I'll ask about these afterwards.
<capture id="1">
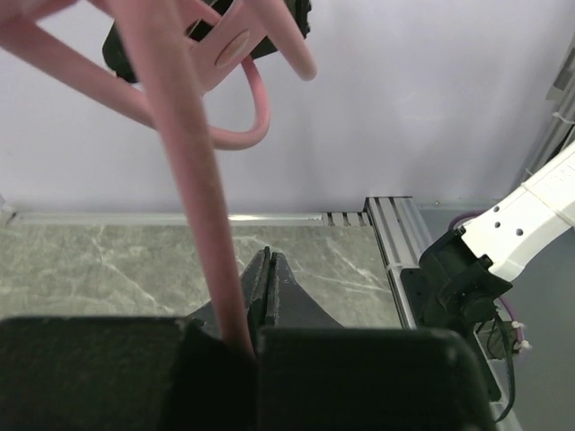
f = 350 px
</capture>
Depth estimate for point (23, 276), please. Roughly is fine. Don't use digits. Fifty-three centimetres.
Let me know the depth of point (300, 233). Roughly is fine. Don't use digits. Sixty-two centimetres.
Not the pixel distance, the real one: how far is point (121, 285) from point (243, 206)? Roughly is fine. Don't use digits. Twenty-seven centimetres.
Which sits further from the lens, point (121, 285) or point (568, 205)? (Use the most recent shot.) Point (121, 285).
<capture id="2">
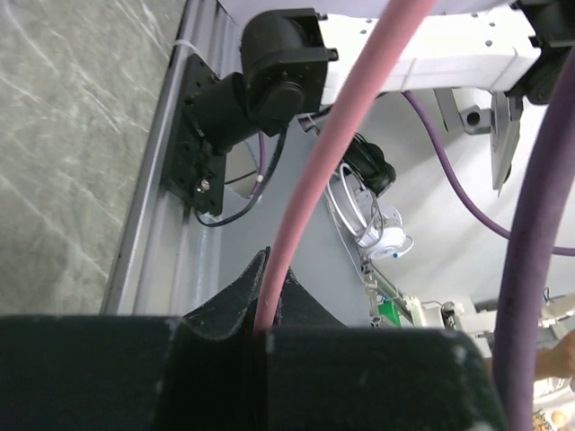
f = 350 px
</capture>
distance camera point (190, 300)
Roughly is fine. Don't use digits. Twenty-eight centimetres.
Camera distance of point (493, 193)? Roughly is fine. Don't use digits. One hundred twelve centimetres.
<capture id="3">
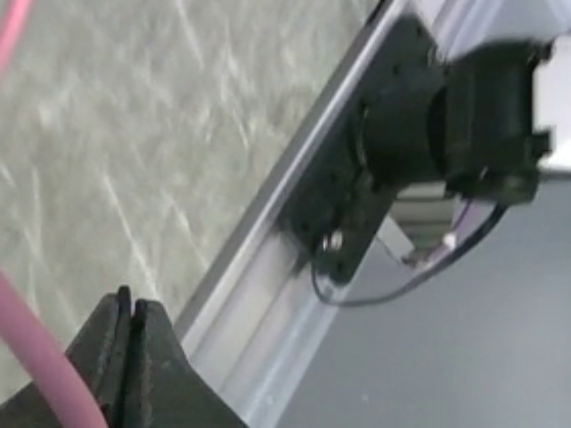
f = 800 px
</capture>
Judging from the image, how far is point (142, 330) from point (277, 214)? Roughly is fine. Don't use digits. Thirty-eight centimetres.
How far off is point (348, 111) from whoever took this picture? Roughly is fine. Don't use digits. Fifty-four centimetres.
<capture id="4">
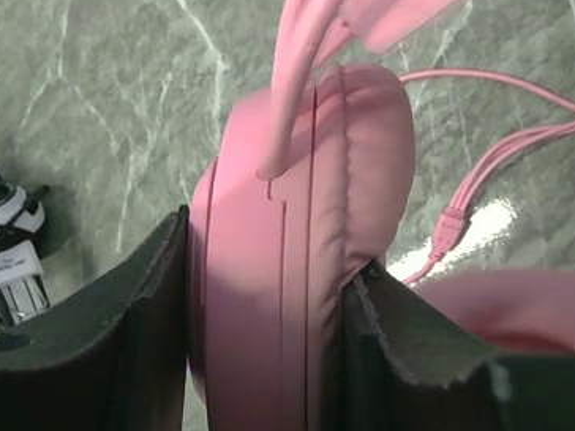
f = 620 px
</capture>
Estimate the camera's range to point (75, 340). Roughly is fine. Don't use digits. Eight centimetres.
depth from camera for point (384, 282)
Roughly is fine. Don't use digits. Ten centimetres.
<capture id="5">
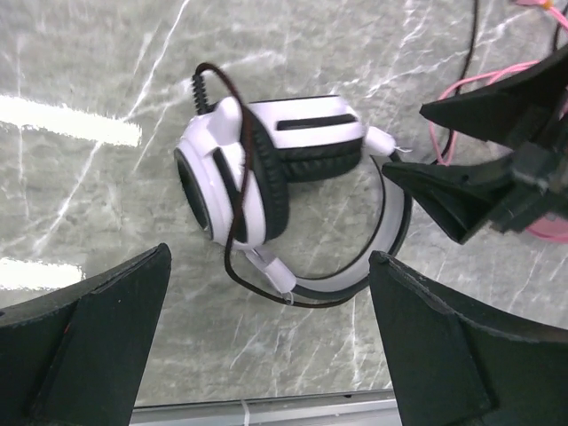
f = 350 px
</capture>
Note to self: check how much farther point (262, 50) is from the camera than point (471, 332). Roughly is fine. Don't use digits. Twenty-three centimetres.
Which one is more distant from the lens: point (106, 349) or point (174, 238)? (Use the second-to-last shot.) Point (174, 238).
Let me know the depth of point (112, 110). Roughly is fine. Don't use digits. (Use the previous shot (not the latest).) Fifty-three centimetres.
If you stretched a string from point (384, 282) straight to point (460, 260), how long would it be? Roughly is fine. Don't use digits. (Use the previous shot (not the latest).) Twenty-nine centimetres.
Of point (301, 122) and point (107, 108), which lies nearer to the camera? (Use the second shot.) Point (107, 108).
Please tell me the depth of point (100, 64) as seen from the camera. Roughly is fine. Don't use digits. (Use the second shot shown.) Twenty-nine centimetres.
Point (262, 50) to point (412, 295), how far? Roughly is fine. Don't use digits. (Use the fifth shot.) Twenty-seven centimetres.
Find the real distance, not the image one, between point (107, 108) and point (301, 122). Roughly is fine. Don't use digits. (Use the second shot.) Forty-six centimetres.
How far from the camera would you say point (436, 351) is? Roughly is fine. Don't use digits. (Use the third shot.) Sixty centimetres.
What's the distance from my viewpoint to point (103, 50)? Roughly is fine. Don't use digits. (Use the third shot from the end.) Forty-two centimetres.
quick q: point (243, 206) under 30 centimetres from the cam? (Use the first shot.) Nope.
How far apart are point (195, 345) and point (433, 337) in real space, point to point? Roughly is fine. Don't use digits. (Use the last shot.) Twenty-five centimetres.
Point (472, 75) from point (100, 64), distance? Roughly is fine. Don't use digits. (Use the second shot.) Thirty-two centimetres.
